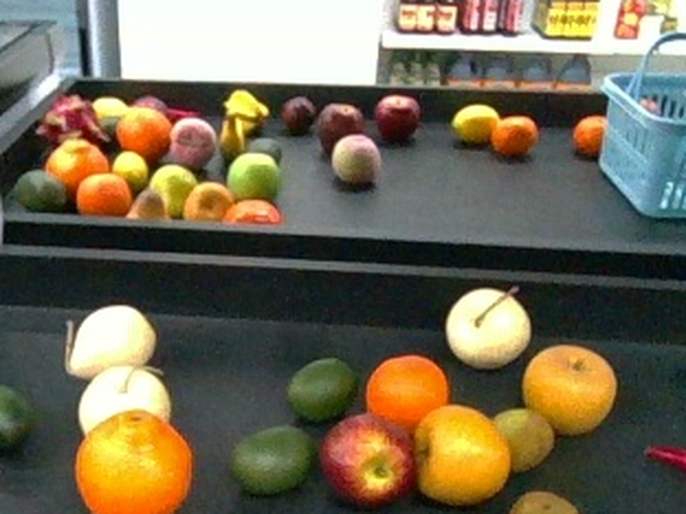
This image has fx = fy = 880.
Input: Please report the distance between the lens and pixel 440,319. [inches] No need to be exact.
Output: 44 in
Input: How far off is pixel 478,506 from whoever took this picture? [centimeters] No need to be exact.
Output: 79 cm
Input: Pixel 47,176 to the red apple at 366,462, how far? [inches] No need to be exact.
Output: 38 in
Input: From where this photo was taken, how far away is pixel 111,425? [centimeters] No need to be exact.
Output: 71 cm
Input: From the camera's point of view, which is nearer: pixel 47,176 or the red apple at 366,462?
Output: the red apple at 366,462
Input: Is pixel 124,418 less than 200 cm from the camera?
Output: yes
